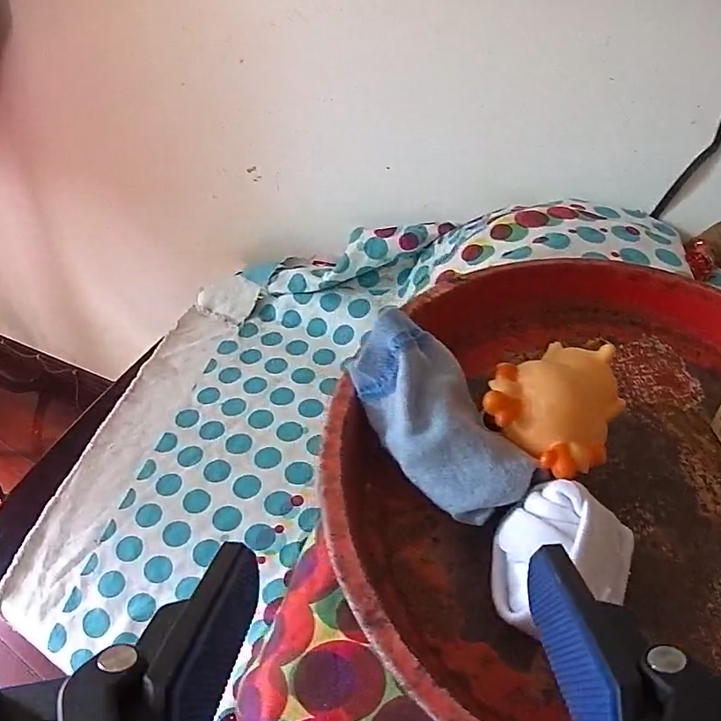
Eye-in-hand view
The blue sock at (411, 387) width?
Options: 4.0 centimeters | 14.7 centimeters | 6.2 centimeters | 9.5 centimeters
4.0 centimeters
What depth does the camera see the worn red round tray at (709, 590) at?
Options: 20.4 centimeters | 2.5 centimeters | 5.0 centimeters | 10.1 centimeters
20.4 centimeters
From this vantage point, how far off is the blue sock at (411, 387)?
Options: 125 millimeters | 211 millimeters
211 millimeters
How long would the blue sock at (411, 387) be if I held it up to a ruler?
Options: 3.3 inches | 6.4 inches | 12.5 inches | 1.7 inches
3.3 inches
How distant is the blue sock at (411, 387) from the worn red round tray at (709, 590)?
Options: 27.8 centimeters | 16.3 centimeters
16.3 centimeters
